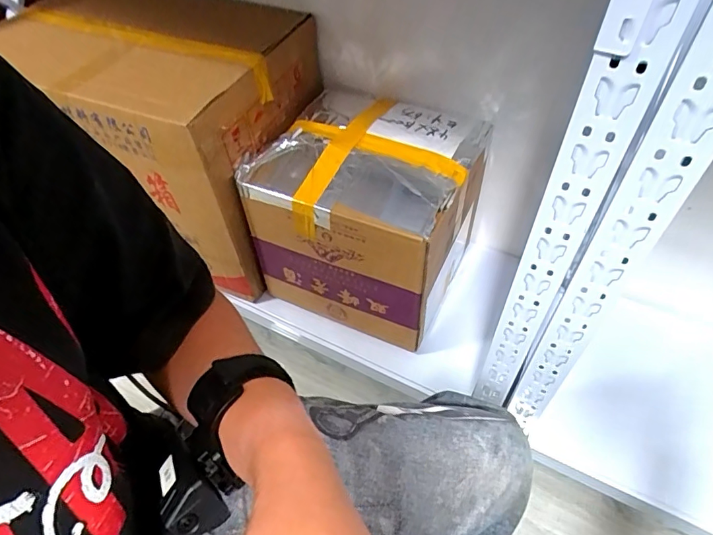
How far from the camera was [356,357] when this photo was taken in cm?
96.6

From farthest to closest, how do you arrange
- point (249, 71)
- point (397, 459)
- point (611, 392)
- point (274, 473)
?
point (611, 392) → point (249, 71) → point (397, 459) → point (274, 473)

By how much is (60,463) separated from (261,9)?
1014 mm

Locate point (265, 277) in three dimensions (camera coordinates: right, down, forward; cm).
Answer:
(-19.3, 2.2, 100.3)

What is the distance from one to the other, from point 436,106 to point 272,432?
85.0cm

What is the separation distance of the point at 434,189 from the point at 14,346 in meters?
0.645

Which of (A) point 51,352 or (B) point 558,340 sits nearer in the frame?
(A) point 51,352

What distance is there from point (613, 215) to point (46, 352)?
453 millimetres

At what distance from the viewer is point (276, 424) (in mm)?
244

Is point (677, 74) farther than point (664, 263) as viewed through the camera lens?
No

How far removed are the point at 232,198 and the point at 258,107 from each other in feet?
0.550

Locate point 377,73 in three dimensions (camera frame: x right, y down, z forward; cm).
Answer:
(4.3, -38.6, 94.9)

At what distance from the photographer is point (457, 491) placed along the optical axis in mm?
465

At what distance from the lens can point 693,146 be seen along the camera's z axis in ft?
1.210

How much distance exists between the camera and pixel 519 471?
513 millimetres

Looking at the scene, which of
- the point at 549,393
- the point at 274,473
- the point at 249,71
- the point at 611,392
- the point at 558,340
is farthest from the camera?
the point at 611,392

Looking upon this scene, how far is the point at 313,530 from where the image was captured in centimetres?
19.3

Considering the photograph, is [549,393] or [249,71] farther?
[249,71]

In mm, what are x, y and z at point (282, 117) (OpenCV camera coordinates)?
(-146, -295, 934)

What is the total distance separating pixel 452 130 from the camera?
0.880 meters

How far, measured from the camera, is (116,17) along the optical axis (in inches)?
42.77

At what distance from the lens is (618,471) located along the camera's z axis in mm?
913

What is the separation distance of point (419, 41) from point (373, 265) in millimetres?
380
